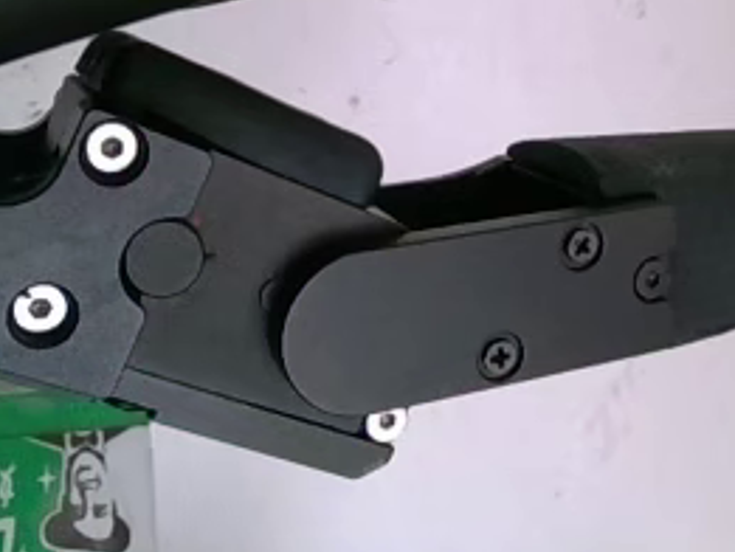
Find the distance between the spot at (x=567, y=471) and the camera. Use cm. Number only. 27.1
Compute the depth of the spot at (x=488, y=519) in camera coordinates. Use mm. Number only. 243
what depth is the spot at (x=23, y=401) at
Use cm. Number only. 12.7
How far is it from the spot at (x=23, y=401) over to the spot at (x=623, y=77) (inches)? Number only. 8.4
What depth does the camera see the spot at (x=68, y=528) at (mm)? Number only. 132
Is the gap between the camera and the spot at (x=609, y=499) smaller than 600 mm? yes
